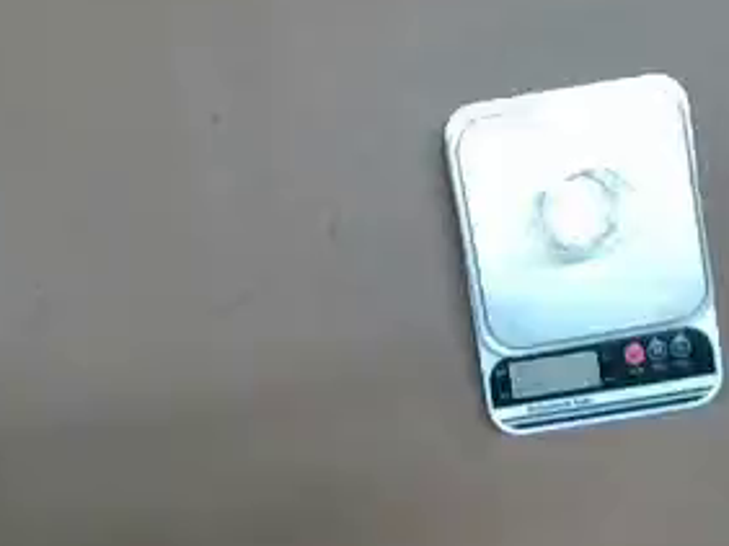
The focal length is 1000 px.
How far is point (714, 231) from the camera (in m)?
0.625
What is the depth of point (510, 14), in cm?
60.9
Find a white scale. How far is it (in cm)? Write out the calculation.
Position in the image: (577, 182)
Endpoints: (563, 91), (613, 418)
Apparent span = √((613 - 563)² + (418 - 91)²) = 331 px
Actual span ≈ 20.2 cm
Depth = focal length · actual span / apparent span = 1000 · 20.2 / 331 = 61.0 cm
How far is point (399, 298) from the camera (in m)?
0.632
